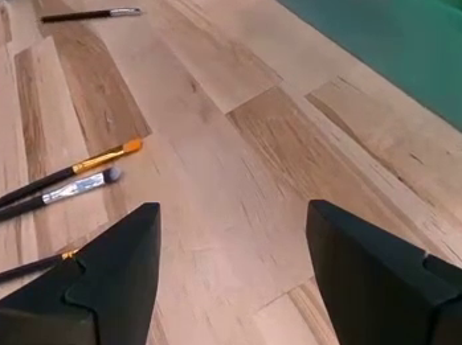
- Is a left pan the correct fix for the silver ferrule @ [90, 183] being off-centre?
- yes
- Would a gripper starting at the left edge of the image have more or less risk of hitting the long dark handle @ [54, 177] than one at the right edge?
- more
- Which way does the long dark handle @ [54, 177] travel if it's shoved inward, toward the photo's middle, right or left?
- right
